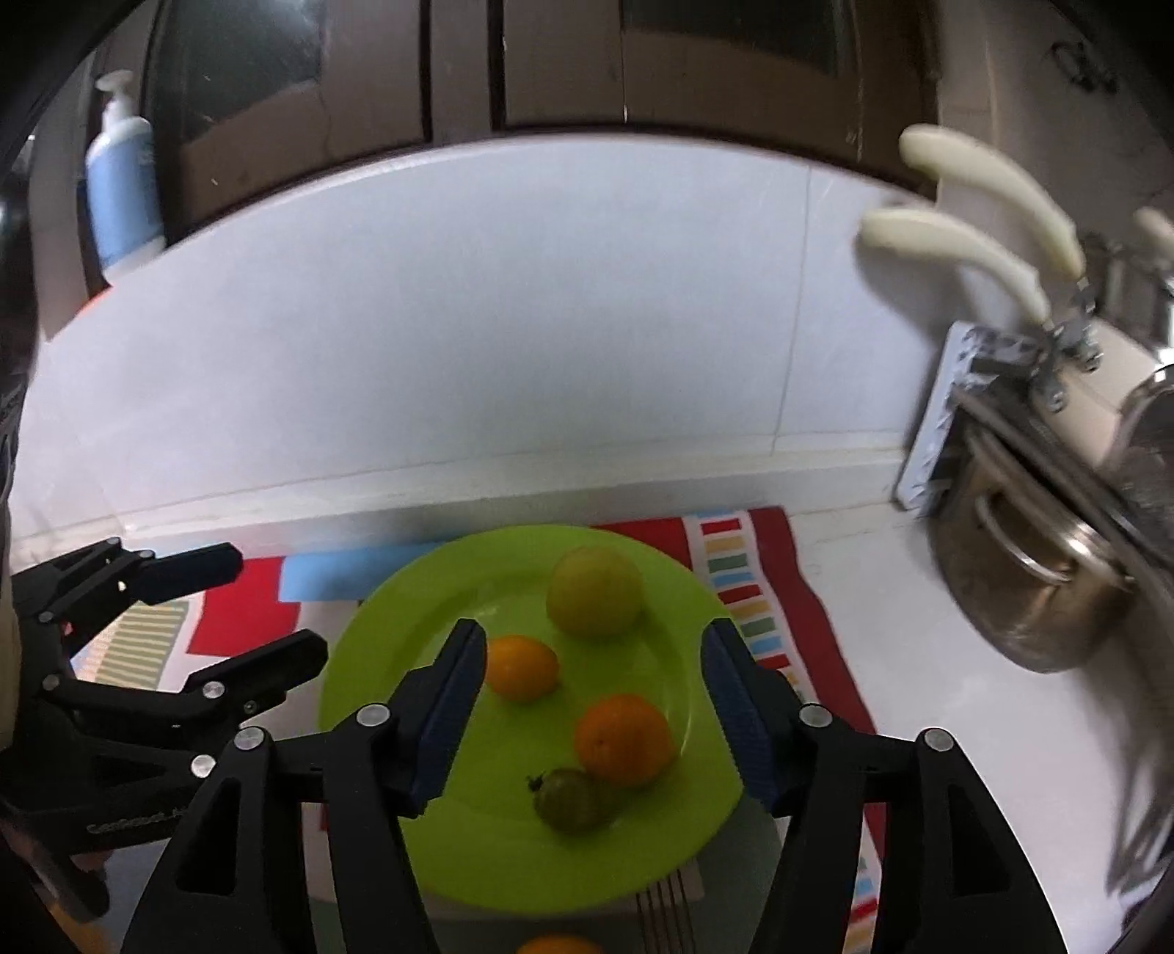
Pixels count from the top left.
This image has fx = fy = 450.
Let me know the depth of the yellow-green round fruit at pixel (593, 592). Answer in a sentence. In this image, the depth of the yellow-green round fruit at pixel (593, 592) is roughly 219 millimetres.
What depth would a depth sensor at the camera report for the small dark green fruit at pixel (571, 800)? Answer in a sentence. The distance from the camera to the small dark green fruit at pixel (571, 800) is 150 millimetres.
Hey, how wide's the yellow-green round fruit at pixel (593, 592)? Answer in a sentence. Side to side, the width of the yellow-green round fruit at pixel (593, 592) is about 50 millimetres.
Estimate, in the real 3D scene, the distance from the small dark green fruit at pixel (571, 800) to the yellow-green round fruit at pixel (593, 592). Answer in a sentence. A string stretched from the small dark green fruit at pixel (571, 800) to the yellow-green round fruit at pixel (593, 592) would measure 101 millimetres.
